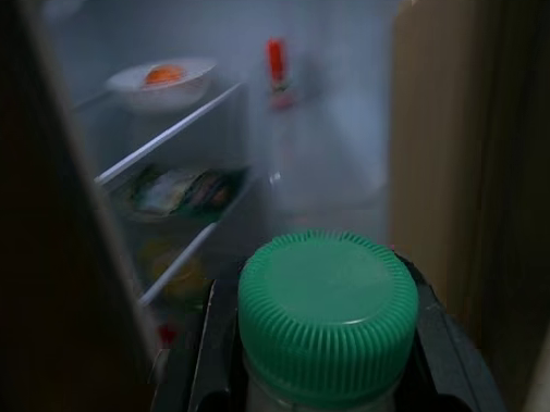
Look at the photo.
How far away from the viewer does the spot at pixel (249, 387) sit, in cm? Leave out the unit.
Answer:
7
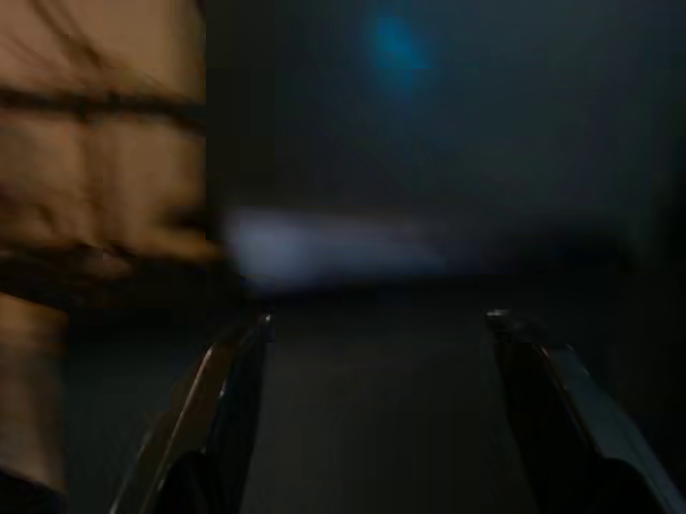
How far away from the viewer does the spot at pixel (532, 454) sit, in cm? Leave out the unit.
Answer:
9
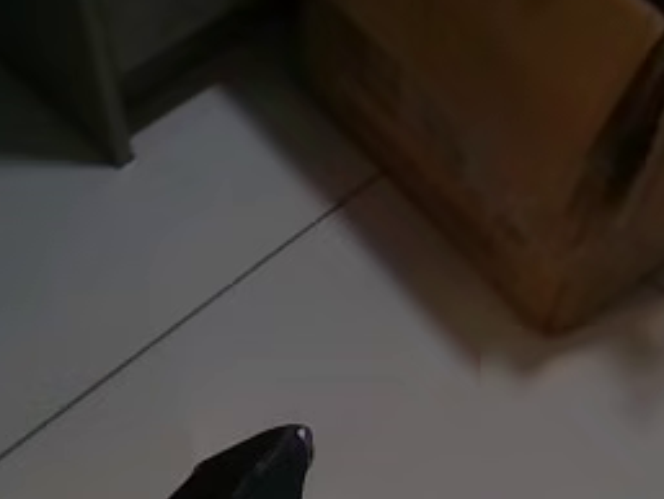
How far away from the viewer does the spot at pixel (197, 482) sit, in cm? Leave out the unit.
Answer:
11
